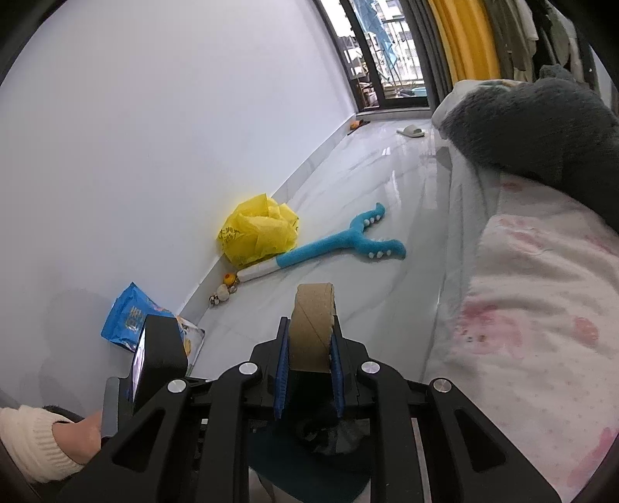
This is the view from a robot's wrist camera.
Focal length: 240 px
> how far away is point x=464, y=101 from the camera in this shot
Roughly 19.0 cm.
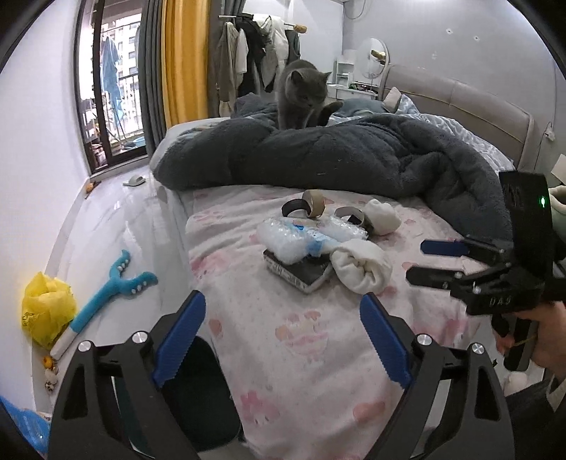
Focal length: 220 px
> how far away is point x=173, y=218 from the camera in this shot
Roughly 51.0 cm.
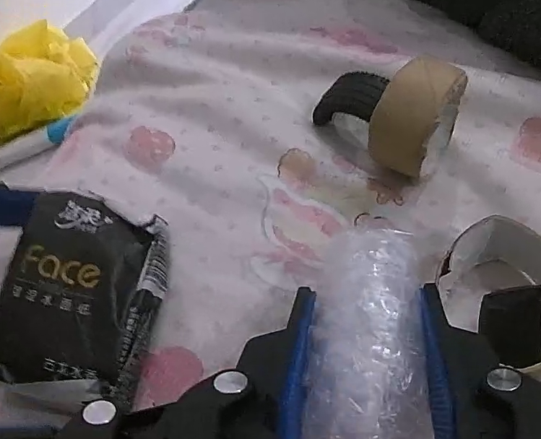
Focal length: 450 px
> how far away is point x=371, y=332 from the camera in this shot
Roughly 9.0 cm.
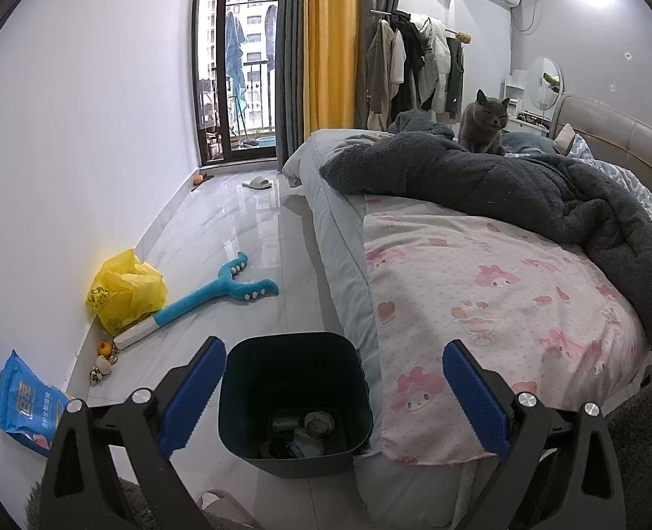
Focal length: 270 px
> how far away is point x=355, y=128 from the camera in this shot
Roughly 198.9 cm.
